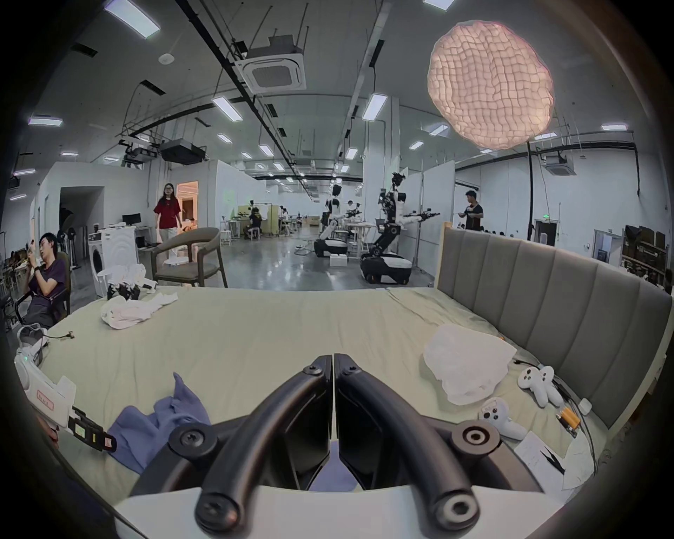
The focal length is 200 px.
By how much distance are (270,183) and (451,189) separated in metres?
6.70

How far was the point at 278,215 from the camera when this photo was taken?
271.39 inches

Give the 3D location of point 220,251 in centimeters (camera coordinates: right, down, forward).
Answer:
(-102.0, -16.0, 154.5)

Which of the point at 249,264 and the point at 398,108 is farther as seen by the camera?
the point at 398,108

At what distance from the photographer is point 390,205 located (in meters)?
2.50

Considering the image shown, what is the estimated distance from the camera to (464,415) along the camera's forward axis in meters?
0.29

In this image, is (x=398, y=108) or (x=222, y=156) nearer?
(x=398, y=108)

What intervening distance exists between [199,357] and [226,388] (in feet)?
0.49

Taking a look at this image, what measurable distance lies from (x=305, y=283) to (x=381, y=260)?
104.2 centimetres

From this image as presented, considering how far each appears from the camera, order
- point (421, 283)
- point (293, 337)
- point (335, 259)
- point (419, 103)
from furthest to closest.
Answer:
point (419, 103) → point (335, 259) → point (421, 283) → point (293, 337)

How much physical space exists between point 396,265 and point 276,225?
556.9 centimetres

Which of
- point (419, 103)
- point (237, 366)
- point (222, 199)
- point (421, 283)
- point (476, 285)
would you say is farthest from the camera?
point (222, 199)

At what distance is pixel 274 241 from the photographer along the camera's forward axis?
19.799 feet

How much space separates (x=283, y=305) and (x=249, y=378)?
0.43 meters

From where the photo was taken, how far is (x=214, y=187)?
558.8 cm

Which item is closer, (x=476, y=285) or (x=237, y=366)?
(x=237, y=366)

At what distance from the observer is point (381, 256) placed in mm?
2675

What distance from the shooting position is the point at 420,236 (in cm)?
327.4

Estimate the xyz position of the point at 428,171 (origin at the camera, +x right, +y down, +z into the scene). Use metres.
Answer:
(1.513, -1.648, 2.851)

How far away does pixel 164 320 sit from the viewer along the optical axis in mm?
554

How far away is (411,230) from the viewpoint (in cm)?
359.4

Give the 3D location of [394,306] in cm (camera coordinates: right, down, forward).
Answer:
(24.4, 15.8, 82.9)

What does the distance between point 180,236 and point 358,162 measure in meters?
7.16
